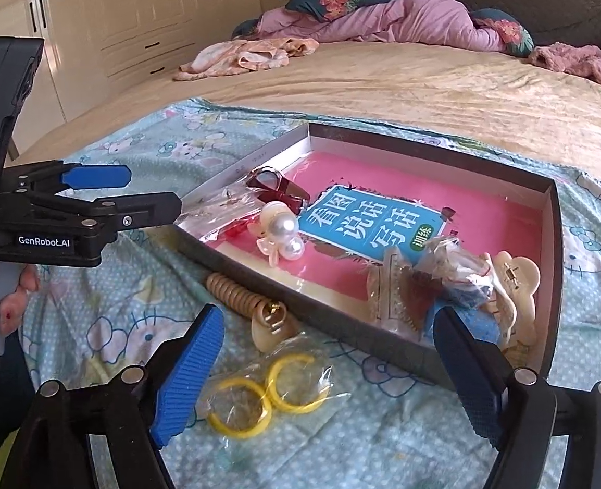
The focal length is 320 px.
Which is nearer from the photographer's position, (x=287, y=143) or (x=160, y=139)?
(x=287, y=143)

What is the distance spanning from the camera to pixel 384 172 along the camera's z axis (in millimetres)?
338

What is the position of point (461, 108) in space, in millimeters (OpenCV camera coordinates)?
(293, -249, 495)

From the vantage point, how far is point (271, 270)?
248mm

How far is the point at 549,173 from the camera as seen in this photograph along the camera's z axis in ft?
1.005

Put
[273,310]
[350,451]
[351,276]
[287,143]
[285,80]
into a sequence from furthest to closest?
[285,80]
[287,143]
[351,276]
[273,310]
[350,451]

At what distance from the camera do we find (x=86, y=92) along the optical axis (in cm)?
159.6

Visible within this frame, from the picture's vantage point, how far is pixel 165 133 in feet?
1.746

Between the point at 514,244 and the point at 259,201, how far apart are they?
9.12 inches

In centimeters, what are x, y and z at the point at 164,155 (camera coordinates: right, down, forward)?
(-21.5, -13.5, 45.4)

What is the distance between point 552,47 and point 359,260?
144.3 cm

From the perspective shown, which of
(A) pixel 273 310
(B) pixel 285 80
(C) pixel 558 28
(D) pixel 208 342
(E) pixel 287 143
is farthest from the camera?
(C) pixel 558 28

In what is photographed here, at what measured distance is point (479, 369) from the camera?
74 mm

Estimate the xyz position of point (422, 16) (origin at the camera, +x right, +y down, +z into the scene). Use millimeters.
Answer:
(509, -989, 1054)

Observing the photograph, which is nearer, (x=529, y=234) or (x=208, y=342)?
(x=208, y=342)

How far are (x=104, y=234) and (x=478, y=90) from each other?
0.739 m

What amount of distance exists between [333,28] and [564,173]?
4.334ft

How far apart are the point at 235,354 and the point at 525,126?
0.559 metres

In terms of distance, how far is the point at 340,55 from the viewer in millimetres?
977

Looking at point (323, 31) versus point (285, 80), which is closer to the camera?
point (285, 80)

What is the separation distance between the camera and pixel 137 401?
0.068m

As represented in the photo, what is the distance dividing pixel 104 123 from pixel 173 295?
30.72 inches

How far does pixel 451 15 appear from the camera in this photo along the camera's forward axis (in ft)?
3.322
